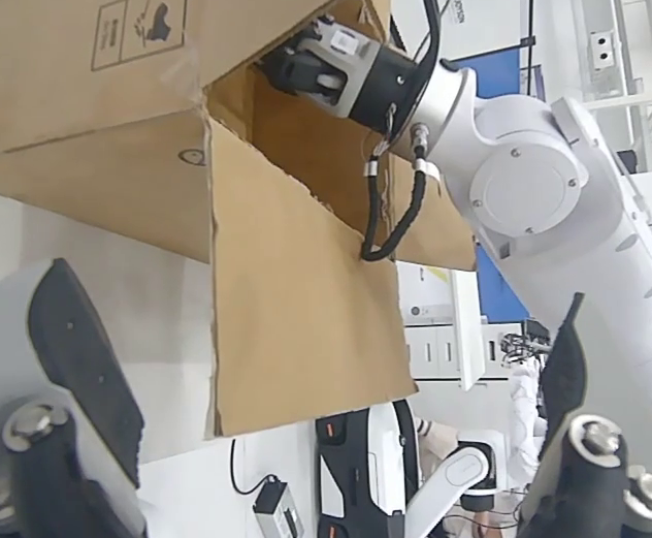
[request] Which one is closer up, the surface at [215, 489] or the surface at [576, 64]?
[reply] The surface at [215, 489].
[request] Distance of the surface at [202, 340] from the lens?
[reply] 0.4 m.
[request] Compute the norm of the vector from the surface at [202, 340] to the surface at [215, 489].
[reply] 1.2 m.
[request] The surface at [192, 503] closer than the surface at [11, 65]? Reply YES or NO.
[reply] NO.
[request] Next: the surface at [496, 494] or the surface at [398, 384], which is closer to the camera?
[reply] The surface at [398, 384].
